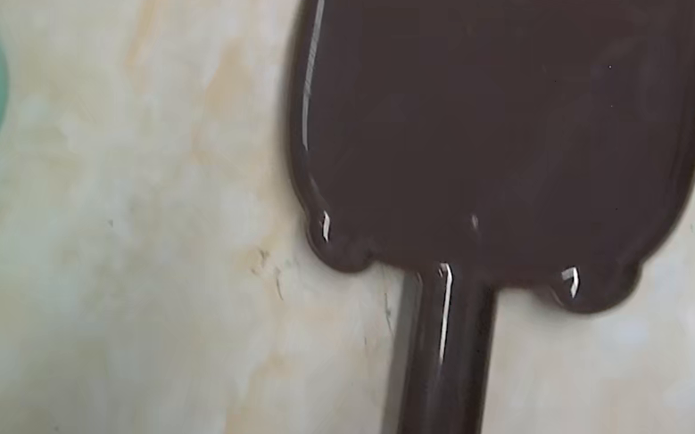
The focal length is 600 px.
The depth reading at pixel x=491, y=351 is 23.1 cm.
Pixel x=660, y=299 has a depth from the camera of 21.7 cm.
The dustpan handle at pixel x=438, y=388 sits 22.7 cm from the camera.
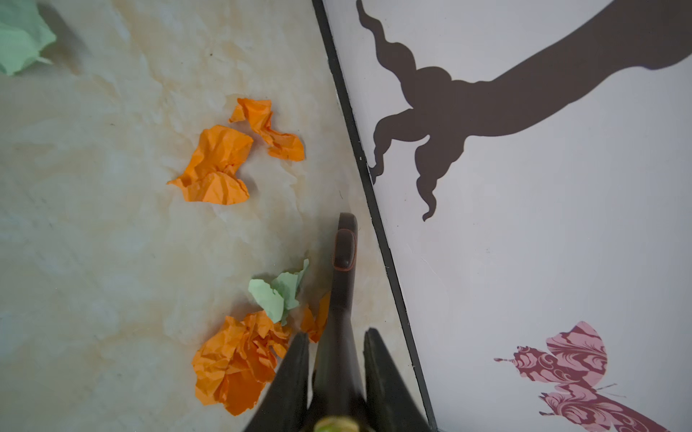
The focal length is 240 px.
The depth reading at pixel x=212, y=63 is 18.4 cm.
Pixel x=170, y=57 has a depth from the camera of 16.5 cm.
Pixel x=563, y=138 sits 21.3 cm from the camera.
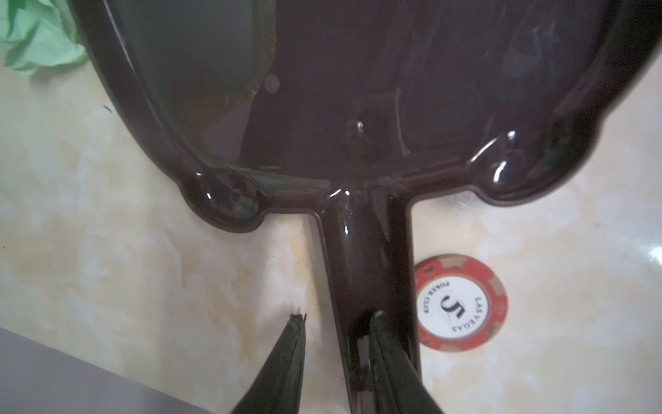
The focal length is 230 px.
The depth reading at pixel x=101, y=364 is 13.6 cm.
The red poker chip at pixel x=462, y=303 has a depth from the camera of 9.0 cm.
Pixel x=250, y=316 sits 11.0 cm from the camera.
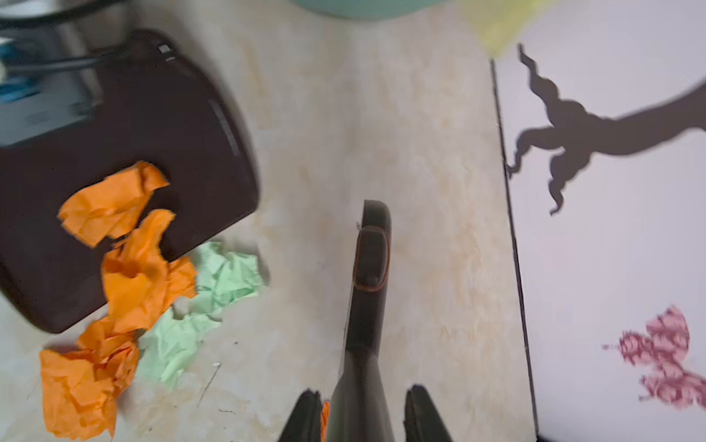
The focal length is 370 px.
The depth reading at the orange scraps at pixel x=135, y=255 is 26.7 cm.
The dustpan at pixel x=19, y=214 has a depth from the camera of 23.7 cm.
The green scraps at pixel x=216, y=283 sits 32.2 cm from the camera.
